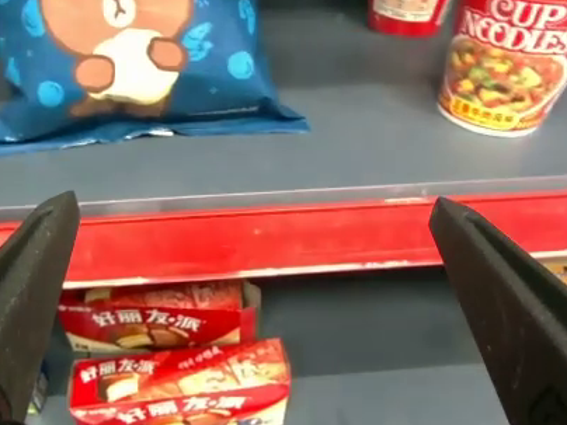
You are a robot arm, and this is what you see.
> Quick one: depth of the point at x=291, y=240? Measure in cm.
27.4 centimeters
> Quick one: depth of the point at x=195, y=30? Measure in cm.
26.8 centimeters
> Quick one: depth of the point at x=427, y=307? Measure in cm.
72.4 centimeters
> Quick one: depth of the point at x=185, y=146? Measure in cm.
29.6 centimeters
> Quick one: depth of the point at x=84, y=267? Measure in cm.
25.4 centimeters
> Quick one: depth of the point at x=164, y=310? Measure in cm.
50.8 centimeters
